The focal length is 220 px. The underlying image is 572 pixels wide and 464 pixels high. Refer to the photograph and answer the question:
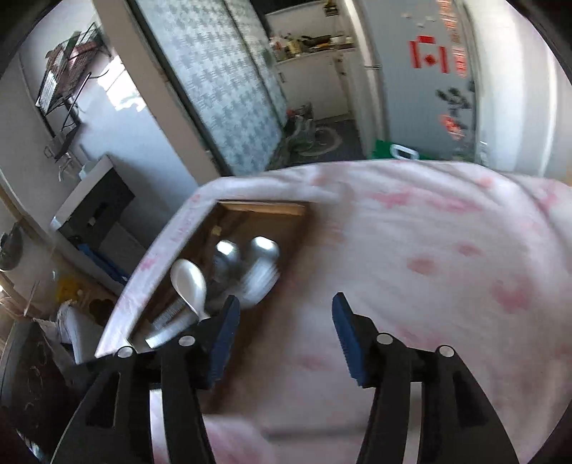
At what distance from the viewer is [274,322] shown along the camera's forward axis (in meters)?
0.217

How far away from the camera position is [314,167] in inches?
14.41

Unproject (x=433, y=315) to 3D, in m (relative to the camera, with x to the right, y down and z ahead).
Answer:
(0.138, 0.070, 0.162)

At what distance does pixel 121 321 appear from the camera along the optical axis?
29.8 centimetres

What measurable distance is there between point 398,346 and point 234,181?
16.55 inches

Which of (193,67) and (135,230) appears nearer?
(193,67)

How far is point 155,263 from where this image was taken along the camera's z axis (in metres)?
0.366

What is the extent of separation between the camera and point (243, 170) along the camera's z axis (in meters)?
1.096

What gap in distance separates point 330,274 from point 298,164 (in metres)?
1.400

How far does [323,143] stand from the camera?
5.225ft

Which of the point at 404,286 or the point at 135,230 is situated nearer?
the point at 404,286

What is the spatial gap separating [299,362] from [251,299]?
7.9 centimetres

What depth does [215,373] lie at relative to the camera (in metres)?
0.071

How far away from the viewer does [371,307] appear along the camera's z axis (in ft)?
0.632

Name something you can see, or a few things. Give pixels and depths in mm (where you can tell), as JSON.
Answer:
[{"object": "tray", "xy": [264, 207], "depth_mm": 317}, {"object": "patterned sliding door", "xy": [222, 89], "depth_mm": 904}, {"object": "dark cabinet", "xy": [95, 211]}, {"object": "fridge", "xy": [447, 89]}]

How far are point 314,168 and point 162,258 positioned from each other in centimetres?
32.1

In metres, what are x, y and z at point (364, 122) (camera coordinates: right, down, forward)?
(0.430, -0.644, 1.012)

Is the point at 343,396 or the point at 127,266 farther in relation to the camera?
the point at 127,266
